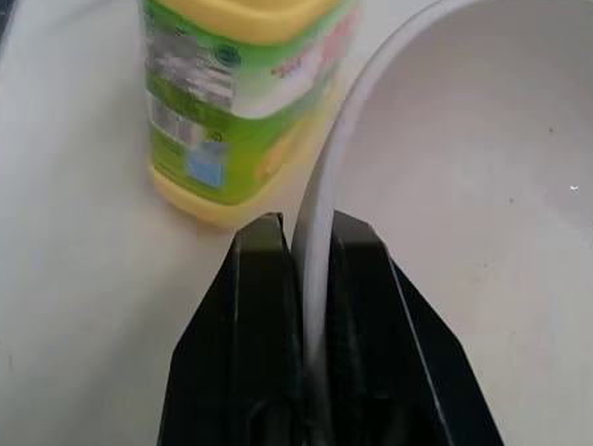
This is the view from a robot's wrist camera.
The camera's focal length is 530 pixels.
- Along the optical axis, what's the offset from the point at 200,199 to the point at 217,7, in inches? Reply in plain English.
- I'd say -3.6 in.
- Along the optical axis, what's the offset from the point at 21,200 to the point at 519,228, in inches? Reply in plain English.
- I'd say -3.7 in.
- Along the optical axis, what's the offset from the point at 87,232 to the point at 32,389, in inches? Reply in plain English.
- I'd say -1.2 in.
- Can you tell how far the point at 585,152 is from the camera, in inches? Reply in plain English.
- That's 5.7 in.
